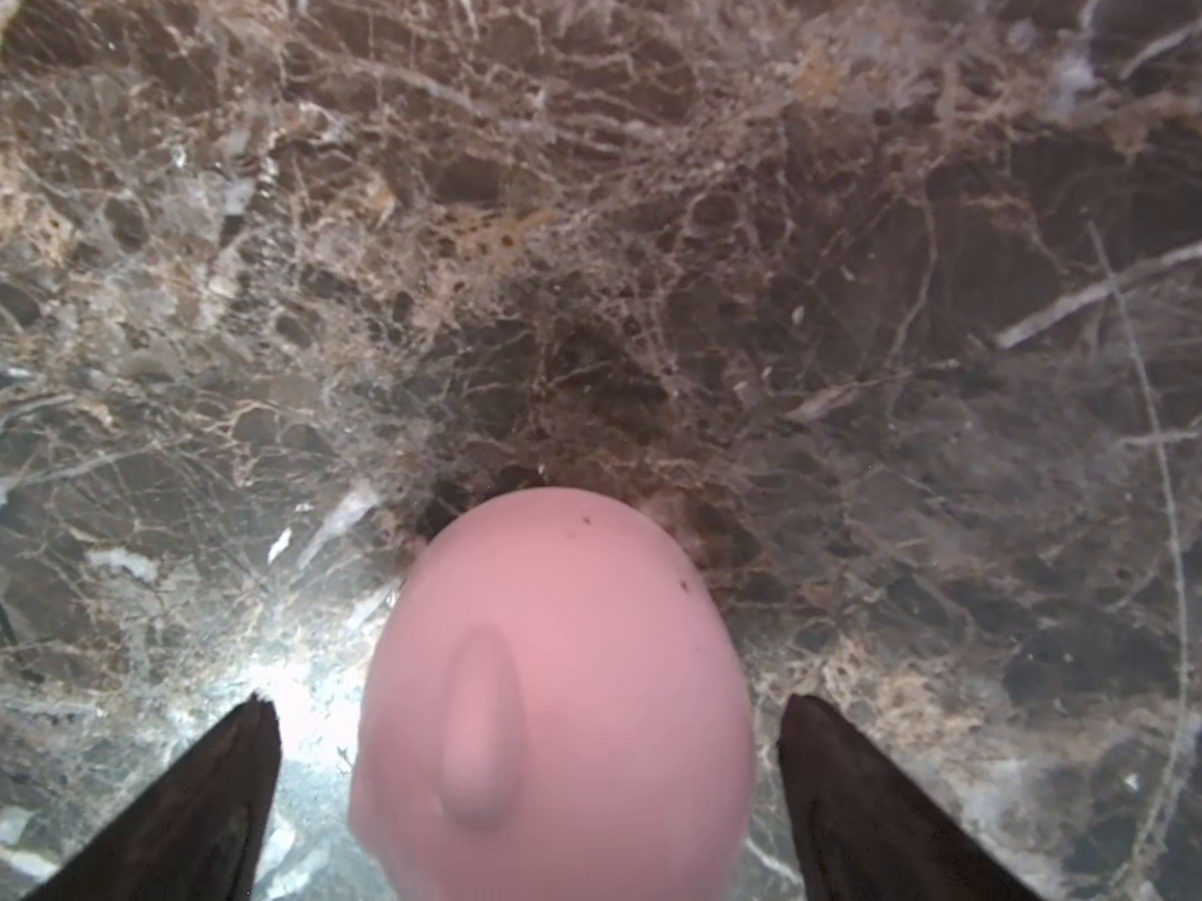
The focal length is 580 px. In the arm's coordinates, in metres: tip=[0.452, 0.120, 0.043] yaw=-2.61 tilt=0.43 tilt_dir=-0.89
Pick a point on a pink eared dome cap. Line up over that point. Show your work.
Pink eared dome cap: at (550, 701)
Spot straight below the gripper: (522, 730)
Error right in the picture ≈ 0.005 m
Error up in the picture ≈ 0.017 m
Picture right, in the arm's axes = (cos(yaw), sin(yaw)) = (cos(-2.61), sin(-2.61)) = (-0.862, -0.507)
Picture up, in the arm's axes = (-sin(yaw), cos(yaw)) = (0.507, -0.862)
Move = error right × picture right + error up × picture up = 0.005 × (-0.862, -0.507) + 0.017 × (0.507, -0.862) = (0.004, -0.017) m
Target = tip + move = (0.452, 0.120) + (0.004, -0.017) = (0.456, 0.103) m
Distance to move = √(0.004² + (-0.017)²) = 0.017 m
Lined up to begin with (within 0.02 m)? 0.017 < 0.02, so yes
